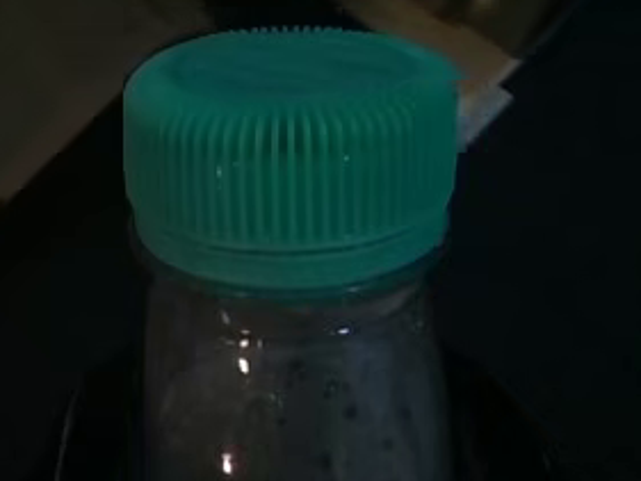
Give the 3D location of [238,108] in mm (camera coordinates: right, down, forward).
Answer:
(-6, -10, 69)

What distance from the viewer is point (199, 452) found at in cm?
7.9

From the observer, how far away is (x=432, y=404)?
83mm

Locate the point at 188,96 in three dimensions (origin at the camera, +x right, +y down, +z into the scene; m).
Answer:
(-0.010, -0.011, 0.071)

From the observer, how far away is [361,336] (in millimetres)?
76

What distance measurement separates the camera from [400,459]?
80 mm

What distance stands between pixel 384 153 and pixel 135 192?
0.068 ft

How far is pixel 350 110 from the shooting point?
70 millimetres

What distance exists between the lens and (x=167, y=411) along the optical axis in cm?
8.0

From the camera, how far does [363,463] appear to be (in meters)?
0.078

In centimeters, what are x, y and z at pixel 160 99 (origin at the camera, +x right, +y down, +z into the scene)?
(-1.3, -1.1, 7.2)

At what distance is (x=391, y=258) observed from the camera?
0.244ft

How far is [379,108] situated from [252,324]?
2.0 cm

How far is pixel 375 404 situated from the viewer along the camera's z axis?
7.8cm

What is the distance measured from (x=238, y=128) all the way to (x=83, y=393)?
35 mm
